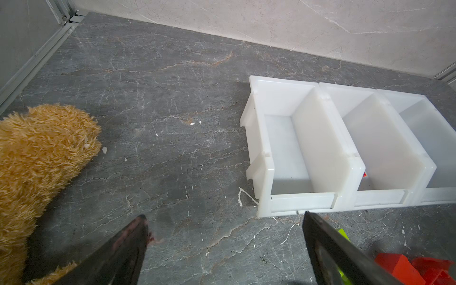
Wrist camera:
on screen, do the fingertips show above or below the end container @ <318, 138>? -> below
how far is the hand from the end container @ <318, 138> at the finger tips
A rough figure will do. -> roughly 21 centimeters
